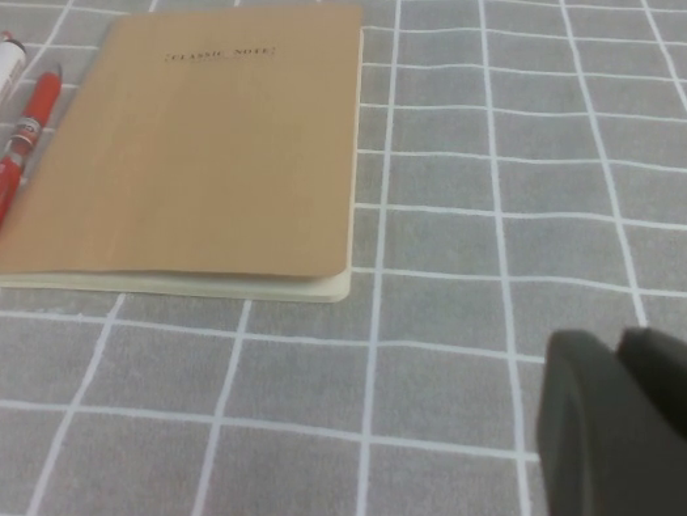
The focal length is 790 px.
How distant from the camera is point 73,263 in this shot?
0.967 feet

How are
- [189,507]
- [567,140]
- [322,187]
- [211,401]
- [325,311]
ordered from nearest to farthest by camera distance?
[189,507]
[211,401]
[325,311]
[322,187]
[567,140]

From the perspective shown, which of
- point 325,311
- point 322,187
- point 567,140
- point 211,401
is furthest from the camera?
point 567,140

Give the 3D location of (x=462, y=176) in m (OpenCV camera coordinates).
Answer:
(0.052, -0.036, 0.349)

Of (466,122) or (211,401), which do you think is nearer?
(211,401)

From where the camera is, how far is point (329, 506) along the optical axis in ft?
0.770

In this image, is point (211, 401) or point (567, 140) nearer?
point (211, 401)

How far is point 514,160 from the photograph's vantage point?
358 millimetres

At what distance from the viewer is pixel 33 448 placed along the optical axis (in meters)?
0.246

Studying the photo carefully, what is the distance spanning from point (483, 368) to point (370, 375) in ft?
0.126

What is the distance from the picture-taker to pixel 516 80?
0.407 meters

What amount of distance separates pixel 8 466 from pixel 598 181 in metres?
0.257

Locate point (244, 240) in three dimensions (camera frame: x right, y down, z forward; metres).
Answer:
(-0.038, -0.007, 0.301)

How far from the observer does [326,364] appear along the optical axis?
0.894 ft

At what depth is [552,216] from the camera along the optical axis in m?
0.330

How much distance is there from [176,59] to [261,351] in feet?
0.634

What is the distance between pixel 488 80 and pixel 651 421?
1.114 ft

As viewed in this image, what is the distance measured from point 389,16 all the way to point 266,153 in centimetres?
16.0

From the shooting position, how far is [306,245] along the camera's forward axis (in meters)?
0.300

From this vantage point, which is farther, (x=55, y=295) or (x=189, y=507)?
(x=55, y=295)

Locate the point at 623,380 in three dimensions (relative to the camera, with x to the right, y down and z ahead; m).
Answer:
(0.033, 0.015, 0.097)

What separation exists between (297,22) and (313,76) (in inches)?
2.11

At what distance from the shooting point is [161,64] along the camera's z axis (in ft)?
1.310
